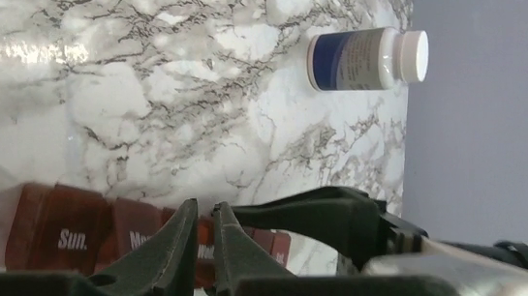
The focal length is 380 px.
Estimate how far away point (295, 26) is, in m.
0.31
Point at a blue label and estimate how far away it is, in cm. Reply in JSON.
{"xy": [326, 61], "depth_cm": 31.8}
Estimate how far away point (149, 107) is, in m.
0.20
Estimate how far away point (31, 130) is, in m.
0.15
